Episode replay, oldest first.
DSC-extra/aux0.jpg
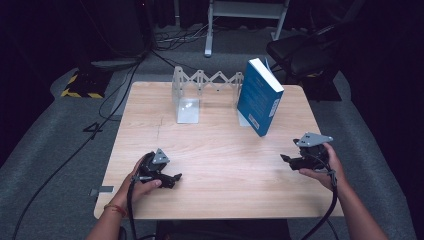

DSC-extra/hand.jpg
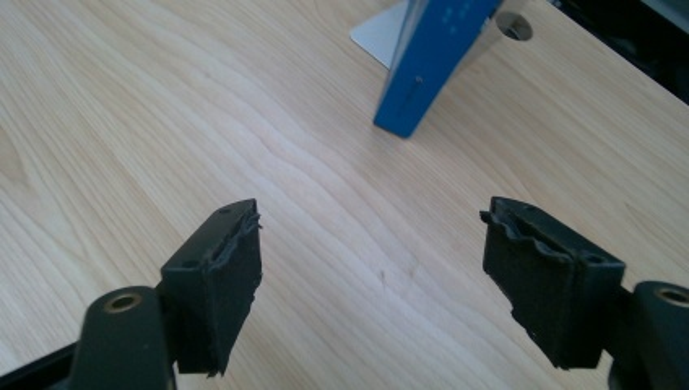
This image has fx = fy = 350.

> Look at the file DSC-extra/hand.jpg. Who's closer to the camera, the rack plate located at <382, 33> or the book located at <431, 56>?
book
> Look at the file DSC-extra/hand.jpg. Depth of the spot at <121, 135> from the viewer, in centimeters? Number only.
19.5
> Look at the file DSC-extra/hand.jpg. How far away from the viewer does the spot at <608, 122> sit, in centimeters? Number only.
31.3
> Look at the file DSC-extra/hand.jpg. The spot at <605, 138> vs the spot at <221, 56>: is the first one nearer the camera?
nope
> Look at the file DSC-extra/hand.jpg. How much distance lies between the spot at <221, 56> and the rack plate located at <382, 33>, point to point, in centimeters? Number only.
13.1
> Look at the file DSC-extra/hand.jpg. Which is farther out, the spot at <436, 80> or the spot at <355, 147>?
spot at <355, 147>
